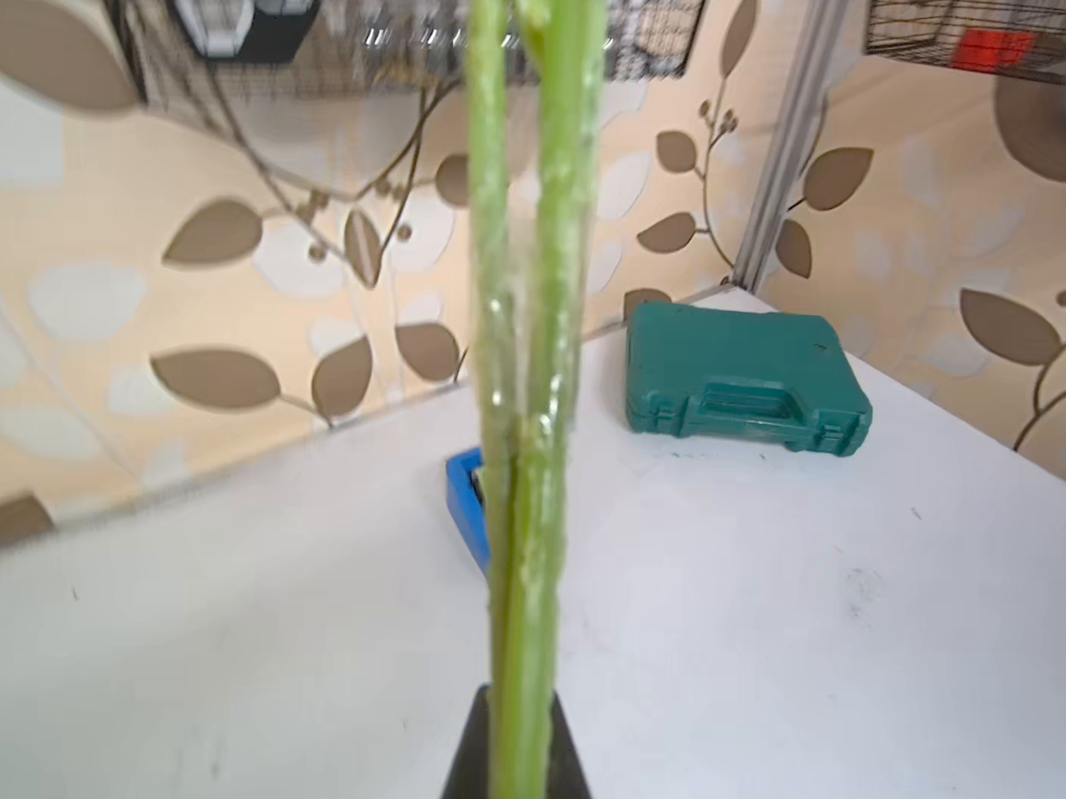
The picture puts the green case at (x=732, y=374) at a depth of 54.4 cm.
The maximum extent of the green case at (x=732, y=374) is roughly 24.4 cm.
